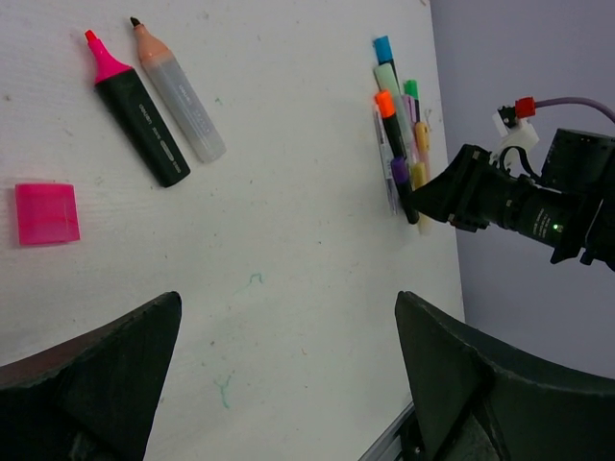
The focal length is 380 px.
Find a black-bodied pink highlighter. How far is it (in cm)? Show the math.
Pixel: (120, 88)
Opposite edges: (115, 118), (148, 96)
Span in the image = sqrt((148 - 115)^2 + (118 - 96)^2) = 40 px
Physical span: about 2.4 cm
Distance from the camera = focal length * physical span / span in the image = 380 * 2.4 / 40 = 22.8 cm
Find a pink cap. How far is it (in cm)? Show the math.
Pixel: (48, 221)
Opposite edges: (45, 184), (49, 243)
Span in the image = sqrt((49 - 45)^2 + (243 - 184)^2) = 59 px
Physical span: about 3.0 cm
Distance from the camera = focal length * physical span / span in the image = 380 * 3.0 / 59 = 19.3 cm
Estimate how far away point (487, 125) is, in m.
0.75
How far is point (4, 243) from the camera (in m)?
0.18
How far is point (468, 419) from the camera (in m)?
0.08
